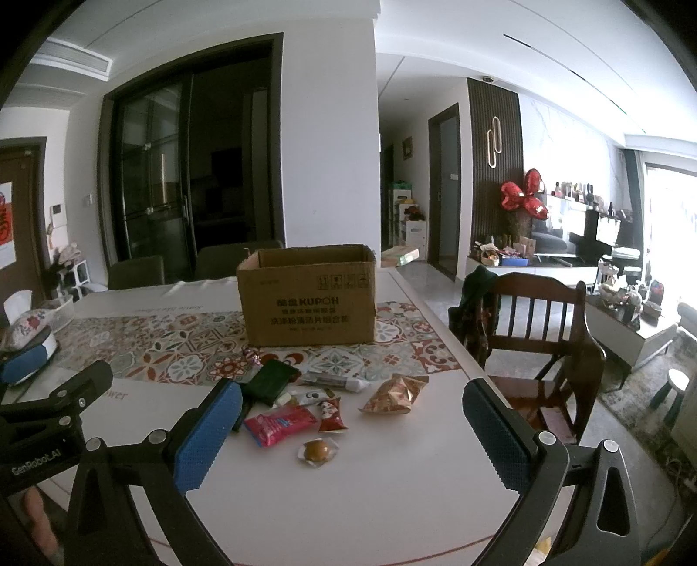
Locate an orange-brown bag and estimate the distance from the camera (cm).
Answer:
(394,392), 31.1 cm

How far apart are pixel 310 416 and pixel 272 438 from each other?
0.190ft

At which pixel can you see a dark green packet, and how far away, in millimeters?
(269, 379), 361 millimeters

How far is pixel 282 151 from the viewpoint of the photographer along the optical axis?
1.380 m

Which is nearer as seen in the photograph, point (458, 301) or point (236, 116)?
point (236, 116)

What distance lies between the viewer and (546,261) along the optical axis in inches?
93.82

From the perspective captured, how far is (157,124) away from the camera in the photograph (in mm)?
1235

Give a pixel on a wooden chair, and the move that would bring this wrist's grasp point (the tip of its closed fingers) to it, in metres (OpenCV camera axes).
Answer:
(536, 343), offset (0.512, 0.086, 0.486)

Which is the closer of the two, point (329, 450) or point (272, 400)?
point (329, 450)

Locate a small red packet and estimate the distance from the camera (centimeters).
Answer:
(330, 415), 29.6 centimeters

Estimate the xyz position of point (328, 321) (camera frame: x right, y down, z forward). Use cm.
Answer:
(-4.1, 3.7, 45.2)

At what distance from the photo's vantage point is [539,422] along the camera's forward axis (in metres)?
0.480

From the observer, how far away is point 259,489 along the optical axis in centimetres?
21.3

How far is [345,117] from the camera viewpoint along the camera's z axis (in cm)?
134.4

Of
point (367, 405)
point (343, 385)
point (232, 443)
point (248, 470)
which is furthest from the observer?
point (343, 385)

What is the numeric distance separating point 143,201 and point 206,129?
0.716m

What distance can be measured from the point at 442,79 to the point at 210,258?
2.854 m

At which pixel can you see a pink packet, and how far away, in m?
(281, 422), 0.279 m

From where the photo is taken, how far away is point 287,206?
151.2 centimetres

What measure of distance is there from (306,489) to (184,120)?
210.1 centimetres

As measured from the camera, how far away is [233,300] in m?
0.689

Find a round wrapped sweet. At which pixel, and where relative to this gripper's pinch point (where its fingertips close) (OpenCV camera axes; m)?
(317, 451), offset (-0.039, 0.126, 0.124)

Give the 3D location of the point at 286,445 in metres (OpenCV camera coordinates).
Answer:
(-0.076, 0.168, 0.272)
